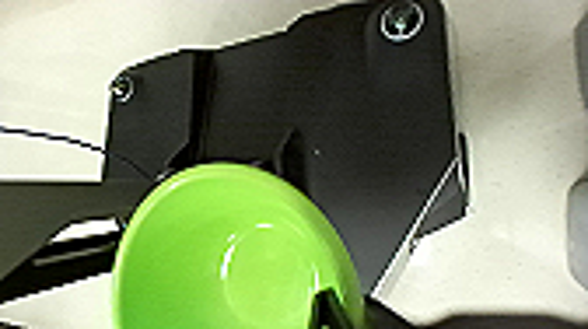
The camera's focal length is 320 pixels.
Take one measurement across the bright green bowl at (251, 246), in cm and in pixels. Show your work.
True span ≈ 10.5 cm
Edge pixels: (120, 246), (341, 246)
Apparent span = 341 − 120 = 221 px
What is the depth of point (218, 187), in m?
0.155
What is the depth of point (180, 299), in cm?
16.6
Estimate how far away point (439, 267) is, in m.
0.646
